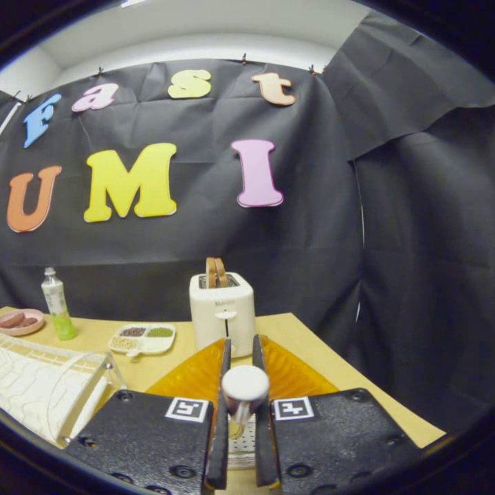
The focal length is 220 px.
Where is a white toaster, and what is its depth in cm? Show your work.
Location: (223, 304)
Edge pixels: (192, 317), (254, 312)
Size in pixels = √((254 − 192)² + (317 − 312)²) = 62 px
True size ≈ 11.7 cm
Depth = focal length × true size ÷ size in pixels = 220 × 11.7 ÷ 62 = 41.5 cm
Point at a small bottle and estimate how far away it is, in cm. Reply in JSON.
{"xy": [67, 332], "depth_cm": 40.4}
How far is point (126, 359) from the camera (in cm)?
37.9
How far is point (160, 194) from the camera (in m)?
0.710
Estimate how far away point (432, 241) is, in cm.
46.0
